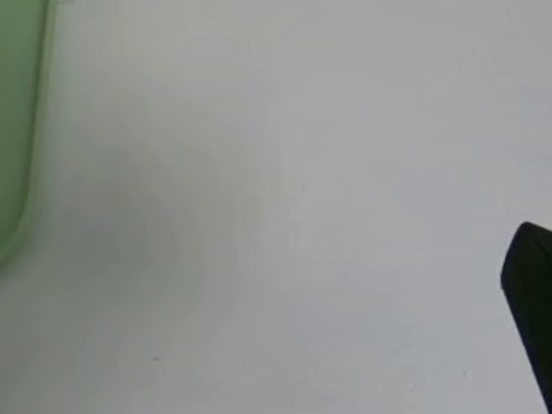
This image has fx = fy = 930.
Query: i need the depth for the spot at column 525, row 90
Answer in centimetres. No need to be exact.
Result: 35 centimetres
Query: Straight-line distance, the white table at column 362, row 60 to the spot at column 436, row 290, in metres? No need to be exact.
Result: 0.09 metres
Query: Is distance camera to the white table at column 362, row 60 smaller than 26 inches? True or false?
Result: true
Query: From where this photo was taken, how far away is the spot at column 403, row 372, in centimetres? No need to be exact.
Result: 33 centimetres
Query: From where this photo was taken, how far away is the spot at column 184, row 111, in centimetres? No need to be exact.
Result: 34 centimetres
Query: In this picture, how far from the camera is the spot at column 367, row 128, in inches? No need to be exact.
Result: 14 inches
